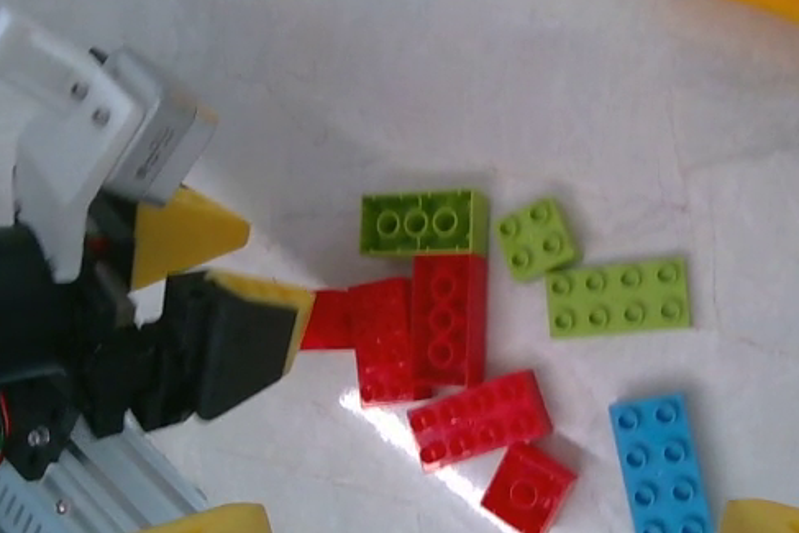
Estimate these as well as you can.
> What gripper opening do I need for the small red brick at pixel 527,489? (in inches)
1.3 in.
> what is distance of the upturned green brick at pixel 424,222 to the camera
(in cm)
33.0 cm.
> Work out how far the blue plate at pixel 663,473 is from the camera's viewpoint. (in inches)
10.6 in.
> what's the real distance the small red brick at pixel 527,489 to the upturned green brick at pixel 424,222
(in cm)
14.0 cm.
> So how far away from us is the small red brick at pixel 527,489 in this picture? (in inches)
11.4 in.
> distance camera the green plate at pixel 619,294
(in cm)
29.2 cm.
